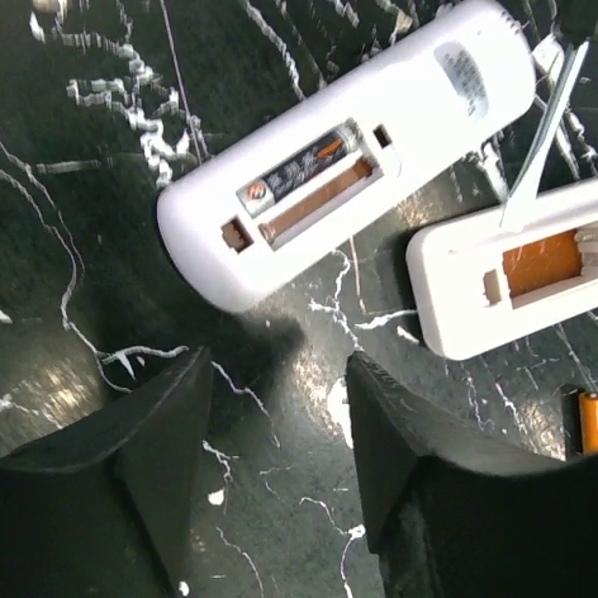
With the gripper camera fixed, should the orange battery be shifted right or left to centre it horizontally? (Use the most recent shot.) Left
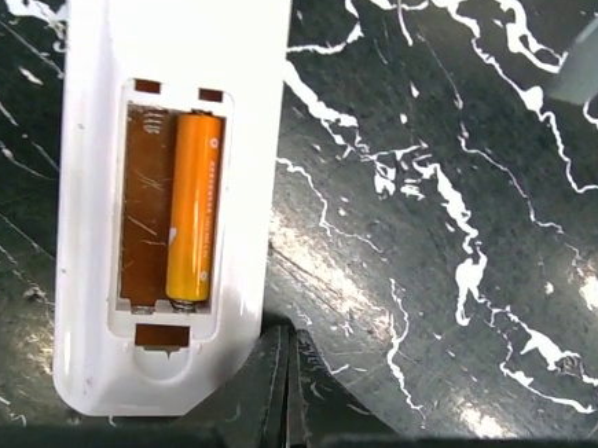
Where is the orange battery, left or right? Left
